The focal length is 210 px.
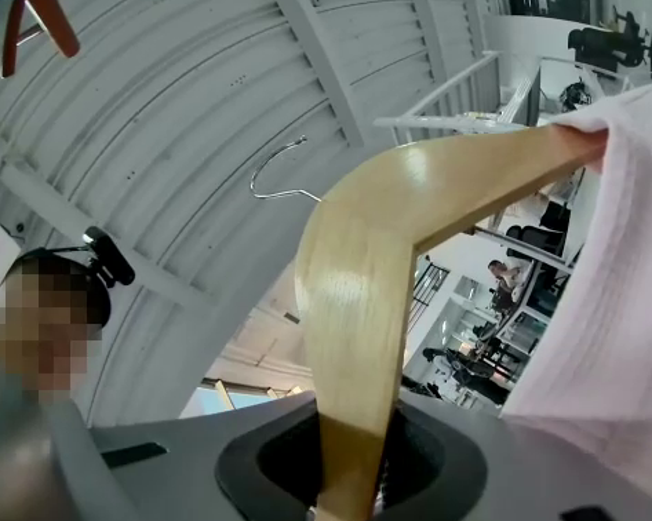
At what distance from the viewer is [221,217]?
5.015 ft

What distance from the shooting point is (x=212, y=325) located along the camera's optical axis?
152.2cm

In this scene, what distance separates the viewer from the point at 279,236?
1728 millimetres

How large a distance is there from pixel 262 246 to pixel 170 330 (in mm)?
1019

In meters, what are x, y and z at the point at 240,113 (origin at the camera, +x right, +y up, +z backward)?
(-0.631, 1.054, -1.343)

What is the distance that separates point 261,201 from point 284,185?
24.8cm

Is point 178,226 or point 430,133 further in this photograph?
point 178,226

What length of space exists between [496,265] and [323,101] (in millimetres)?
2976

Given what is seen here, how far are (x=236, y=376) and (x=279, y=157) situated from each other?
17.229 ft

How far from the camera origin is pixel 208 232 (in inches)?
59.27

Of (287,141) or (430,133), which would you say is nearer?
(430,133)

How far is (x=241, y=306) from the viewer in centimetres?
161.2

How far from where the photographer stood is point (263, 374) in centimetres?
531.1

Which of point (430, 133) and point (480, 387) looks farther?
point (480, 387)

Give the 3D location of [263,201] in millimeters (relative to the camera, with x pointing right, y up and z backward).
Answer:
(-509, 479, -1697)

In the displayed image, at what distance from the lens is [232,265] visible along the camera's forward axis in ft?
5.551

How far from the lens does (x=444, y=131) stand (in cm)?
108.2

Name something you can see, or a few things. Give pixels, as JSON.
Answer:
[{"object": "wooden hanger", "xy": [363, 287]}, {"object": "thin metal hook", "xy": [274, 155]}]
